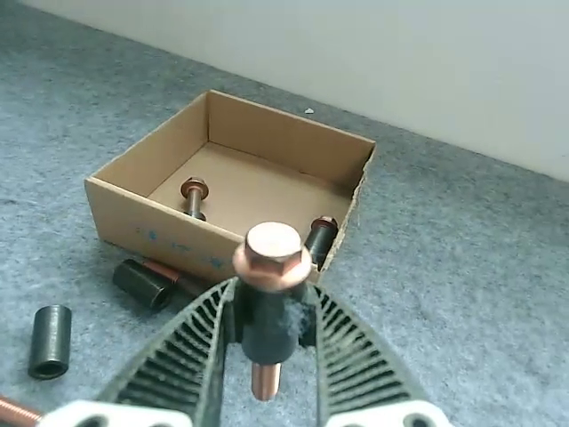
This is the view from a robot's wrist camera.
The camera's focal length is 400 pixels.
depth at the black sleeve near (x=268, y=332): 0.110 metres
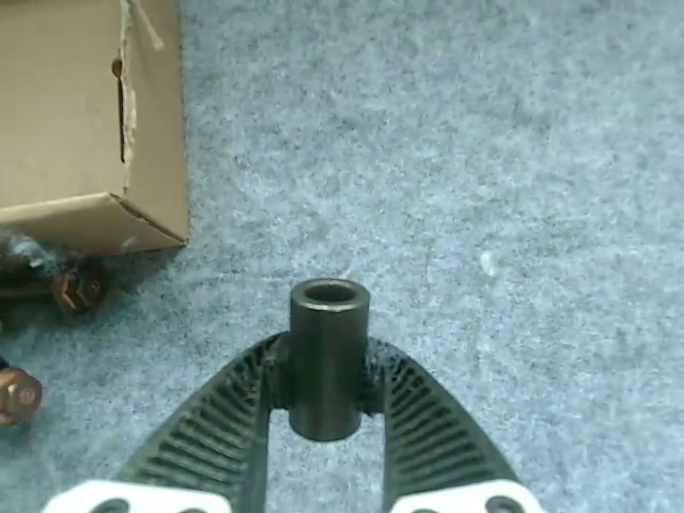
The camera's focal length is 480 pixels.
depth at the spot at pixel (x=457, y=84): 0.201 metres
